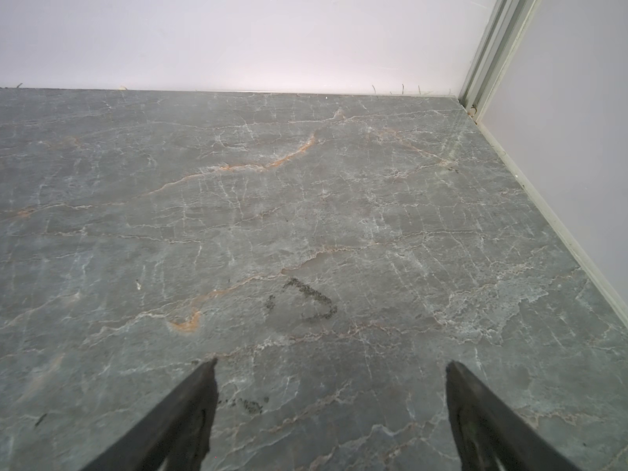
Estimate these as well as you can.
The camera is separated from the point at 24,40 by 35.2 cm.
The camera sees the point at 540,271 at a depth of 20.5 cm.
Out of the point at 98,73 and the point at 436,371, the one further from the camera is the point at 98,73.
Between the point at 540,271 and the point at 98,73, the distance is 56.3 cm.
The distance from the point at 557,208 to the point at 24,40 is 64.9 cm.
The distance from the camera to the point at 406,30 is 35.0 cm.
